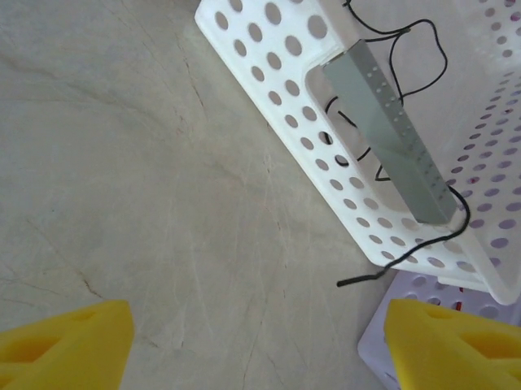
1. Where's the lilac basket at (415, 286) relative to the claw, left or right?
Right.
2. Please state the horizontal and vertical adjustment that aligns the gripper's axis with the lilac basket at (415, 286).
Right: 4.1in and down: 2.8in.
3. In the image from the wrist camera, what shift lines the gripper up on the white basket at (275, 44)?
Right: 0.3in and up: 2.8in.
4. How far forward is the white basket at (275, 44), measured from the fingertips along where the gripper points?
3.2in.
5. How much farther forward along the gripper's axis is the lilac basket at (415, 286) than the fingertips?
3.6in.
